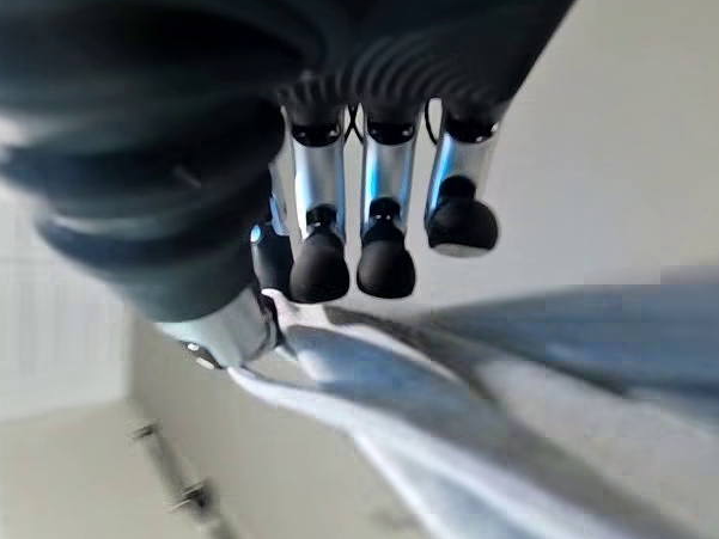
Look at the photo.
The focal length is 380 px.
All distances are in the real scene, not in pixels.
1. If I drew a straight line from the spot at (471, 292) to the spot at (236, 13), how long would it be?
around 10.0 inches
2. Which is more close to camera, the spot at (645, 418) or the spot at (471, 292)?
the spot at (645, 418)
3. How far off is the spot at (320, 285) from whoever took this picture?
around 5.1 inches
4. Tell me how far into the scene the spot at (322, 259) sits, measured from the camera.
around 5.2 inches
